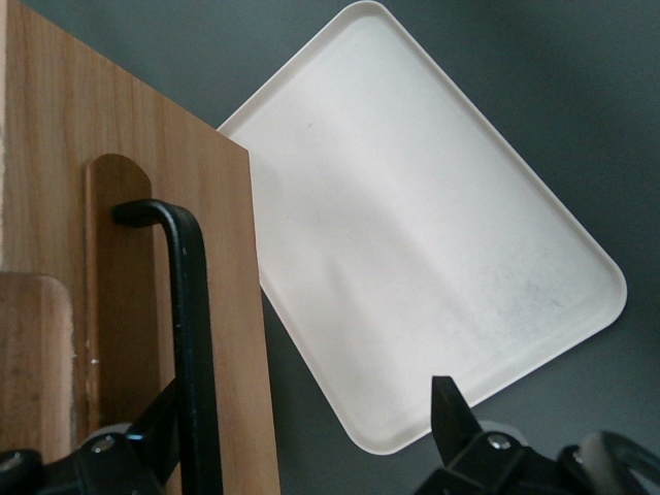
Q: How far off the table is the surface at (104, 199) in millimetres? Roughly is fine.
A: 262 millimetres
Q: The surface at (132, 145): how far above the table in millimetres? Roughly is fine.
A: 242 millimetres
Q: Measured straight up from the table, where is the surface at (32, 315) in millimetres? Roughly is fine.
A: 284 millimetres
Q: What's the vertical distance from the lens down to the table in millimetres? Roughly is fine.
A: 370 millimetres
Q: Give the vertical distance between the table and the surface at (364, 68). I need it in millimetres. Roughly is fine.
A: 0 millimetres
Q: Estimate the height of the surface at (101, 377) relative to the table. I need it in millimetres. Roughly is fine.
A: 271 millimetres
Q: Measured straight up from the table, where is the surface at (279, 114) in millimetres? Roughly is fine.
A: 0 millimetres
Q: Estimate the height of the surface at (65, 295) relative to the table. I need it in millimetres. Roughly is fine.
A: 277 millimetres
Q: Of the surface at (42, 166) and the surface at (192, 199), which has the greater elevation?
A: the surface at (42, 166)
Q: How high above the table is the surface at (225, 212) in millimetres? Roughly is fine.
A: 181 millimetres
